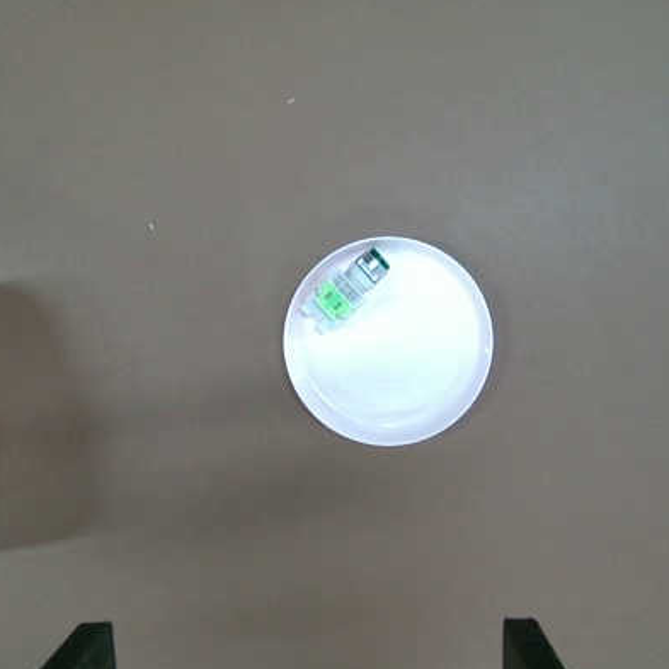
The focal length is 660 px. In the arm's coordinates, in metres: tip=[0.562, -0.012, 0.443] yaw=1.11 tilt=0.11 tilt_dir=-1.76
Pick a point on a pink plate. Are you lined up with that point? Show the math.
Pink plate: at (400, 363)
Where the gripper would land: (386, 387)
Offset right in the image ≈ 0.012 m
Offset up in the image ≈ 0.023 m
Image right, in the arm's axes = (cos(yaw), sin(yaw)) = (cos(1.11), sin(1.11)) = (0.445, 0.896)
Image up, in the arm's axes = (-sin(yaw), cos(yaw)) = (-0.896, 0.445)
Move = offset right × image right + offset up × image up = 0.012 × (0.445, 0.896) + 0.023 × (-0.896, 0.445) = (-0.015, 0.021) m
Target = tip + move = (0.562, -0.012) + (-0.015, 0.021) = (0.547, 0.009) m
Length of the move = √((-0.015)² + 0.021²) = 0.026 m
Lined up (within 0.02 m)? 0.026 ≥ 0.02, so no
